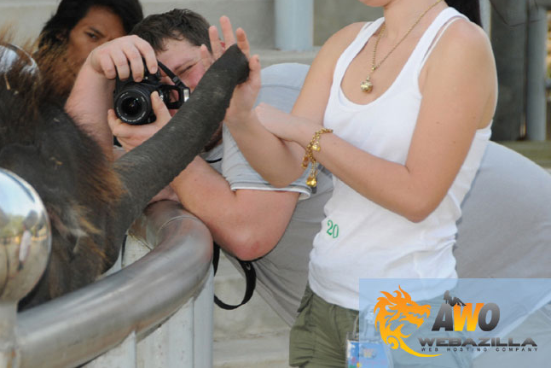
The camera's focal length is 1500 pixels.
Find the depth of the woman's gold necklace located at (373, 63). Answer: 2.20 meters
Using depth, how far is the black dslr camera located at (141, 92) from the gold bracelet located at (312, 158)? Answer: 0.27 meters
